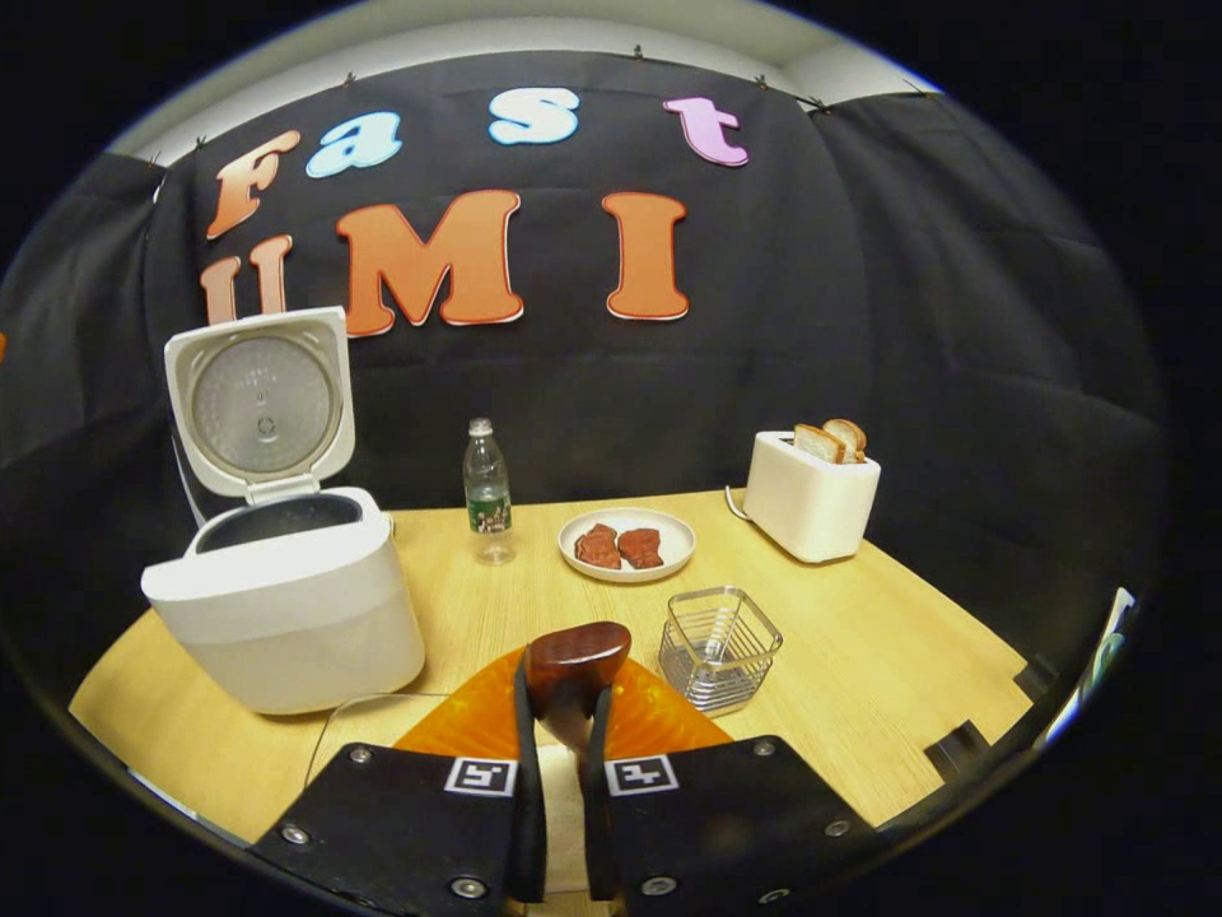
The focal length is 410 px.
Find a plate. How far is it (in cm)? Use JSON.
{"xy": [629, 517], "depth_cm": 64.0}
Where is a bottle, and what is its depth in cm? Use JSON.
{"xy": [486, 498], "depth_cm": 53.7}
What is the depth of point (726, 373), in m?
0.746
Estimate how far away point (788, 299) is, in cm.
69.0
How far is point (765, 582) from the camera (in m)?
0.429
